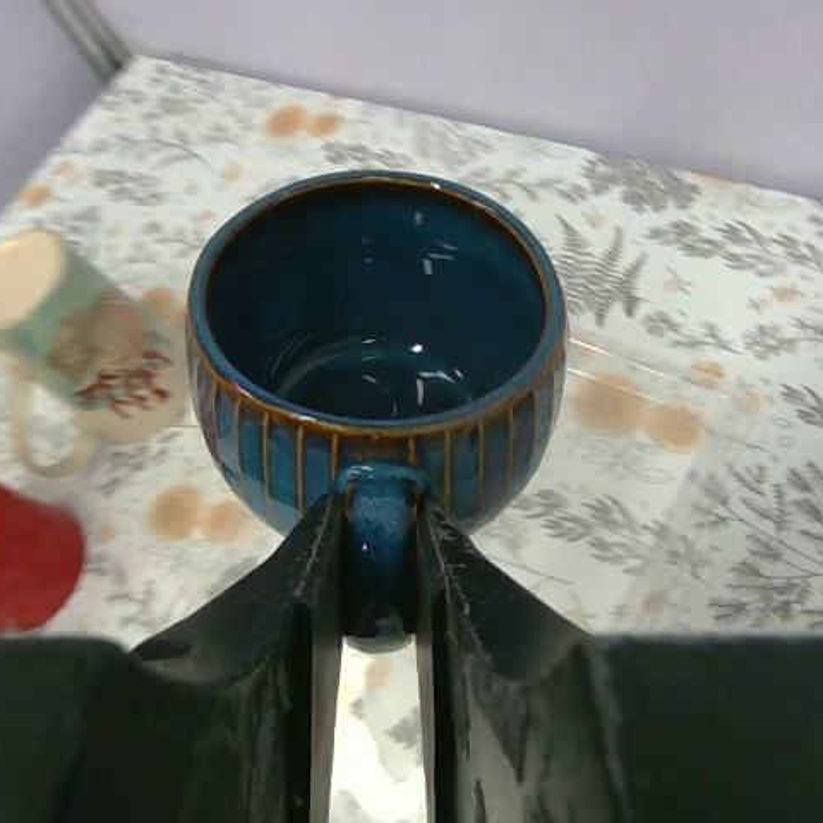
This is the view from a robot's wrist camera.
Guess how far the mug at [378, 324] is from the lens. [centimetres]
20.1 cm
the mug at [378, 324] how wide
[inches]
3.3 in
